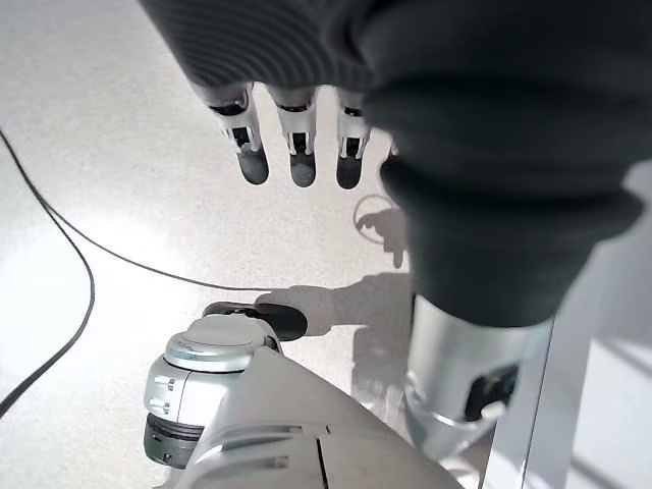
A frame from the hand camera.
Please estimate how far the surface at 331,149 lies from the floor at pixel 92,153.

That's roughly 44.6 cm.

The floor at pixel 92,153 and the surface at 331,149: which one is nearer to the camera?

The closer one is the floor at pixel 92,153.

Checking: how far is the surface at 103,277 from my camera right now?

About 54.2 cm from the camera.

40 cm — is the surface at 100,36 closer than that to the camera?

nope

